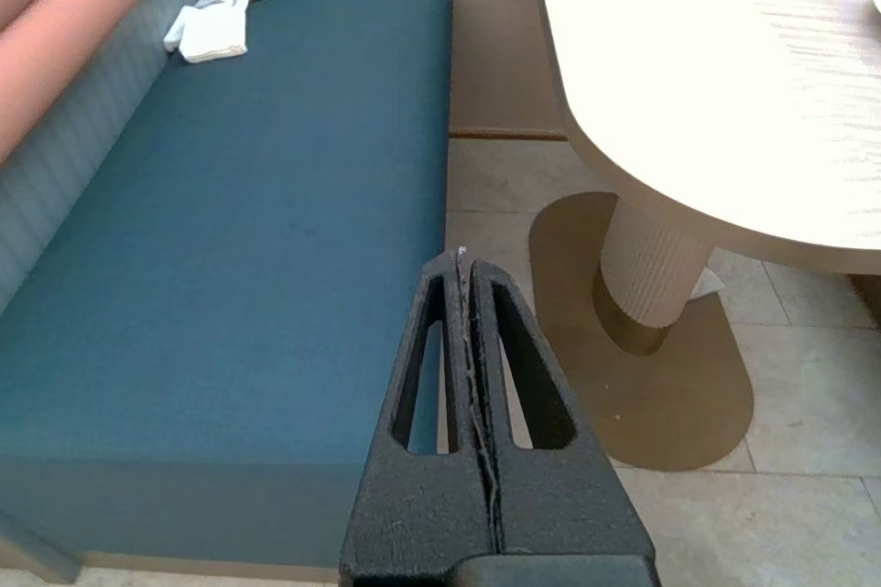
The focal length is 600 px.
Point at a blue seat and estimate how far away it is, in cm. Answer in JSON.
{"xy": [153, 421], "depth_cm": 60.3}
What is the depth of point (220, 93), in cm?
100.8
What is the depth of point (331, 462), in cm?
57.4
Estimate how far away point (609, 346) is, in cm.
109.5
